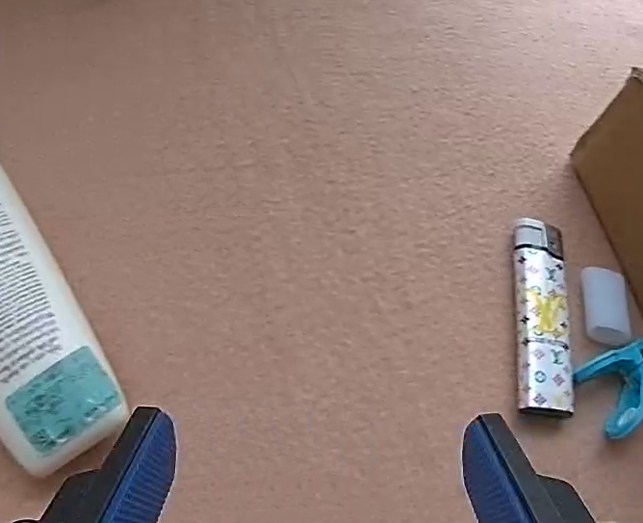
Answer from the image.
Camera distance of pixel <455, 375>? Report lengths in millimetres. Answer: About 206 millimetres
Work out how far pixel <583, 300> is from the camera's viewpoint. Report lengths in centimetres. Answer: About 23.0 centimetres
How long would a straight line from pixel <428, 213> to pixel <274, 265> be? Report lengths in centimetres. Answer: About 6.9 centimetres
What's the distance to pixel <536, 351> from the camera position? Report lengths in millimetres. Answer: About 206 millimetres
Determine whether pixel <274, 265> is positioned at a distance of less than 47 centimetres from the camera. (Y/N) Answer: Y
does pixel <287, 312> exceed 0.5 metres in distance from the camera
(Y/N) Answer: N
